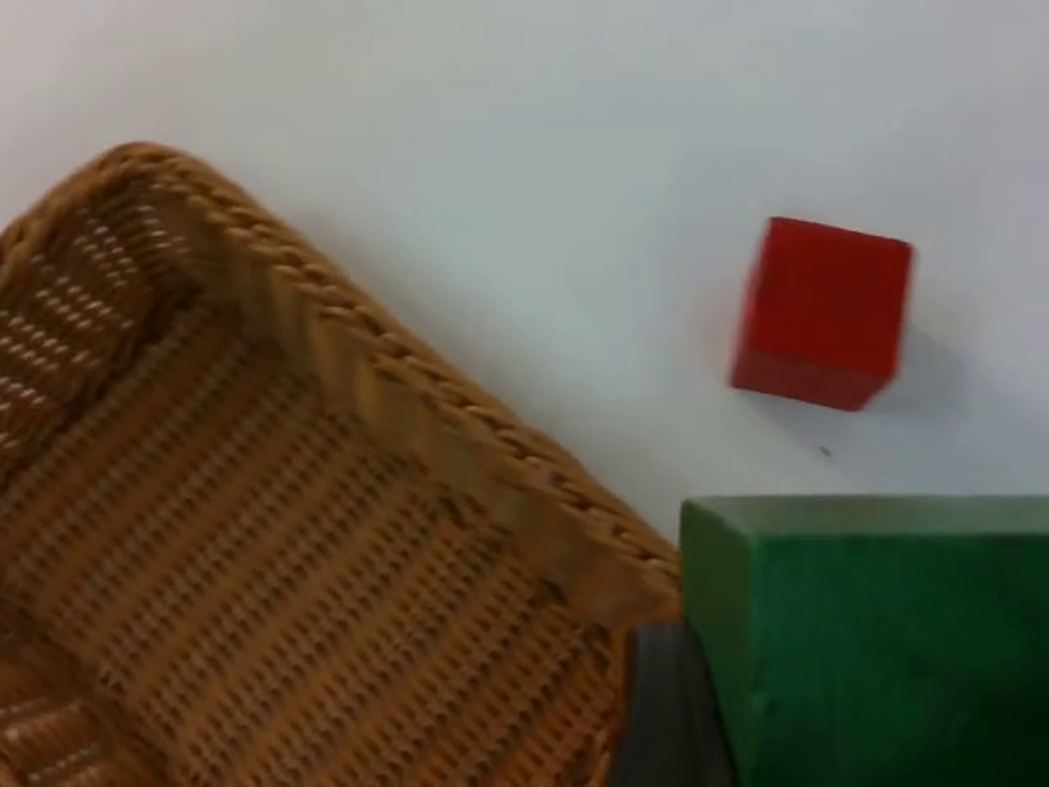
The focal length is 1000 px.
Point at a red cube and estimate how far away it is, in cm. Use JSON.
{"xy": [821, 332], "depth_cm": 33.0}
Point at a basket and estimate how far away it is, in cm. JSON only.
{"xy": [297, 561], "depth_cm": 36.3}
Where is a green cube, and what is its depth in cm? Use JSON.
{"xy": [872, 630], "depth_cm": 8.5}
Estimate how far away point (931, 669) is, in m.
0.084
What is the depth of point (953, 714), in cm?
8.4
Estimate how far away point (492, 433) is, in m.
0.313
